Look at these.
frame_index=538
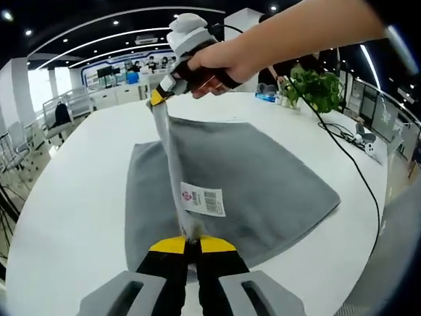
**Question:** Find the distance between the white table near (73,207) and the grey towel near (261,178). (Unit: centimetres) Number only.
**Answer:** 36

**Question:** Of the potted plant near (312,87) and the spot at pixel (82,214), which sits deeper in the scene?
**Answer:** potted plant near (312,87)

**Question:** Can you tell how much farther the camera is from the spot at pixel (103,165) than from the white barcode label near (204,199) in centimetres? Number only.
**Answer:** 7

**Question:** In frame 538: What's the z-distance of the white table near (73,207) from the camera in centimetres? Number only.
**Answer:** 18

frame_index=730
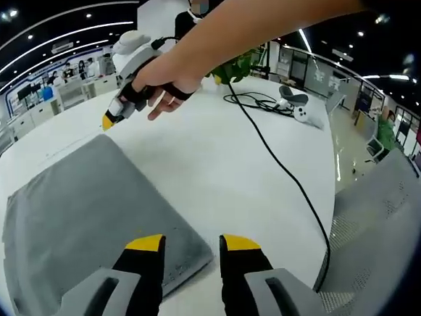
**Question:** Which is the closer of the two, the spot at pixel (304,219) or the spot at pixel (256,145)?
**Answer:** spot at pixel (304,219)

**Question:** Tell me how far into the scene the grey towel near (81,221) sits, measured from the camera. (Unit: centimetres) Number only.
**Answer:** 14

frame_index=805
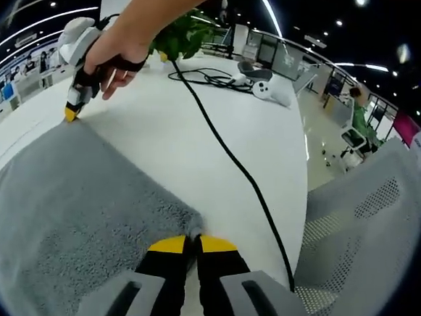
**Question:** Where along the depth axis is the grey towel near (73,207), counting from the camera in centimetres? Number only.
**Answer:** 10

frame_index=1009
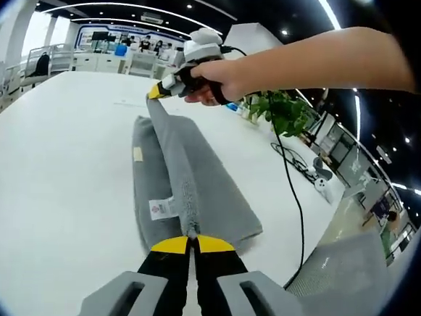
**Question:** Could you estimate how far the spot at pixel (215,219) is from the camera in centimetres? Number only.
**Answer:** 21

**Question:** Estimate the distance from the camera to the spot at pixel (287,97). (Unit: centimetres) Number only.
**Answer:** 68

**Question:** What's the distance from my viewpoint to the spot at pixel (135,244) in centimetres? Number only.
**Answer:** 14

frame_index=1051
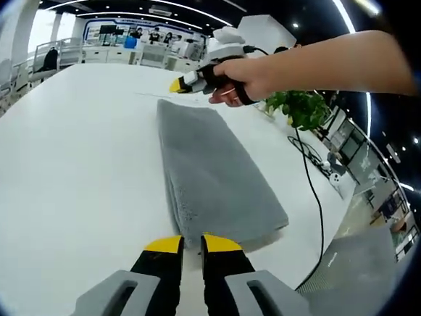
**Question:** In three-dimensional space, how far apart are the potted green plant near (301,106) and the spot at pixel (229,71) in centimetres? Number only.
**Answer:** 62

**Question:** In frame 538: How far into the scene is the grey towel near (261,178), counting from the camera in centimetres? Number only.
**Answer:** 28

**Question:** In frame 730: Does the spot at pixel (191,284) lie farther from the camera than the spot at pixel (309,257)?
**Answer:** no

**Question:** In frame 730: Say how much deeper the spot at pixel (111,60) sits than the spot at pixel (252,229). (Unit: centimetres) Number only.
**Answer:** 210

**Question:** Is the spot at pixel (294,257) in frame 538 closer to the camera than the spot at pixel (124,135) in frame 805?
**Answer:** yes

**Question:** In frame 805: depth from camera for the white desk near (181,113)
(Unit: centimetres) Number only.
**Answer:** 28

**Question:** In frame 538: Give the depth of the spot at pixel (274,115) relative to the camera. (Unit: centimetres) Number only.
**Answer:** 65

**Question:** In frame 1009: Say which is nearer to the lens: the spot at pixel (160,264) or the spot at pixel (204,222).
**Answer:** spot at pixel (160,264)

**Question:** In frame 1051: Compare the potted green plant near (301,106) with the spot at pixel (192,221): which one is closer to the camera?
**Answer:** spot at pixel (192,221)

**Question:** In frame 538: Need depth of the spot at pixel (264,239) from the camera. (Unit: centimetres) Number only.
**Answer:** 17

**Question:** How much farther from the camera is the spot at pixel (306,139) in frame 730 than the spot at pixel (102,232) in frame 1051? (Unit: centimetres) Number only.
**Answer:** 28

